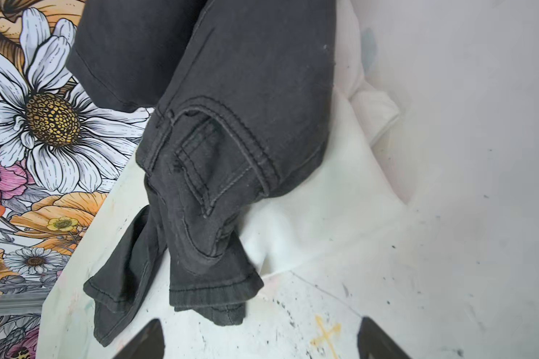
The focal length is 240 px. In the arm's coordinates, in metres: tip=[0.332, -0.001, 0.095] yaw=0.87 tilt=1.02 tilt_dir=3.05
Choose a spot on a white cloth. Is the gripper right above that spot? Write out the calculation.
White cloth: at (325, 196)
Spot straight below the gripper: (349, 309)
Offset right in the picture ≈ 0.004 m
Offset up in the picture ≈ 0.064 m
Picture right, in the arm's axes = (cos(yaw), sin(yaw)) = (cos(0.87), sin(0.87)) = (0.645, 0.764)
Picture up, in the arm's axes = (-sin(yaw), cos(yaw)) = (-0.764, 0.645)
Move = offset right × picture right + offset up × picture up = 0.004 × (0.645, 0.764) + 0.064 × (-0.764, 0.645) = (-0.046, 0.044) m
New position = tip + move = (0.332, -0.001) + (-0.046, 0.044) = (0.286, 0.043) m
Length of the move = √((-0.046)² + 0.044²) = 0.064 m
Lined up (within 0.02 m)? 0.064 ≥ 0.02, so no
